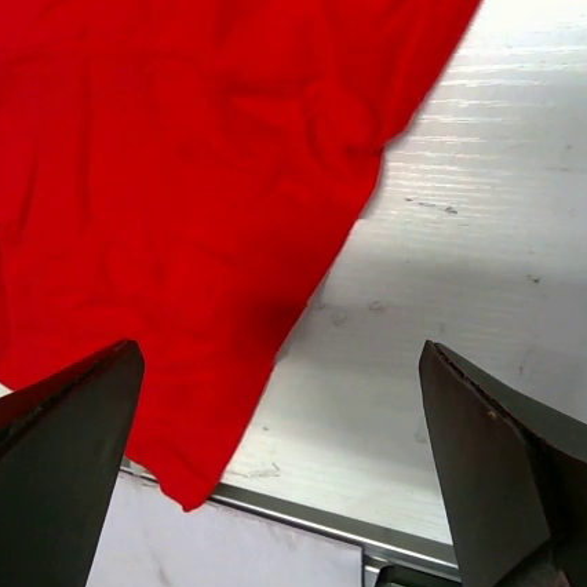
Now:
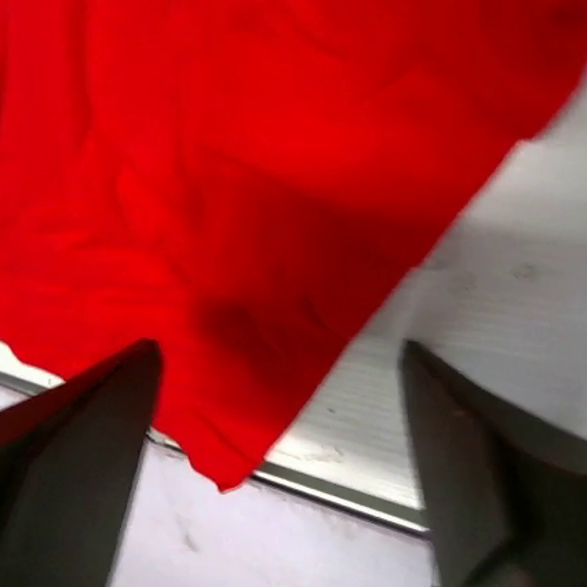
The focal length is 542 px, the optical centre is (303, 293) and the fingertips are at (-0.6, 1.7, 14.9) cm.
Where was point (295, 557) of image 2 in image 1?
[250, 578]
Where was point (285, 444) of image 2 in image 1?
[234, 463]
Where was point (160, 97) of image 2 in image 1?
[137, 198]
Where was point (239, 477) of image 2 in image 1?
[200, 498]
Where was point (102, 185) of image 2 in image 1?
[96, 259]
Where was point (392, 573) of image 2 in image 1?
[328, 583]
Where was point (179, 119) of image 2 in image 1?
[149, 212]
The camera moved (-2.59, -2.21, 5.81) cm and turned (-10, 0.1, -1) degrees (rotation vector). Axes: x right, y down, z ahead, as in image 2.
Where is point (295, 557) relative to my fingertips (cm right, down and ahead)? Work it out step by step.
In image 1: (250, 578)
Lens distortion: small
With the camera's turn undone = (250, 578) rotated by (10, -0.1, 1) degrees = (249, 466)
Shift in y = 466 − 557 = -91 px
Pixels from centre = 466 − 293 = 173 px
Depth = (focal length × move down − pixels from centre × move ahead) / shift = (542 × (-2.21) − 173 × 5.81) / (-91) = (-1197.82 − 1005.13) / (-91) = -2202.95 / (-91) = 24.2 cm
Right of the camera = (x − centre x) × depth / focal length = (295 − 303) × 24.2 / 542 = -0.4 cm
Down from the camera = (y − centre y) × depth / focal length = (557 − 293) × 24.2 / 542 = 11.8 cm
Offset = (right, down, depth) − fingertips = (-0.4, 11.8, 24.2) − (-0.6, 1.7, 14.9) = (0.2, 10.1, 9.3) cm
Between the fingers? no
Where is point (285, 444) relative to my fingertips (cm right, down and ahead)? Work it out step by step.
In image 1: (234, 463)
Lens distortion: small
With the camera's turn undone = (234, 463) rotated by (10, -0.1, 1) degrees = (234, 362)
Shift in y = 362 − 444 = -82 px
Pixels from centre = 362 − 293 = 69 px
Depth = (focal length × move down − pixels from centre × move ahead) / shift = (542 × (-2.21) − 69 × 5.81) / (-82) = (-1197.82 − 400.89) / (-82) = -1598.71 / (-82) = 19.5 cm
Right of the camera = (x − centre x) × depth / focal length = (285 − 303) × 19.5 / 542 = -0.6 cm
Down from the camera = (y − centre y) × depth / focal length = (444 − 293) × 19.5 / 542 = 5.4 cm
Offset = (right, down, depth) − fingertips = (-0.6, 5.4, 19.5) − (-0.6, 1.7, 14.9) = (0.0, 3.7, 4.6) cm
Between the fingers? no
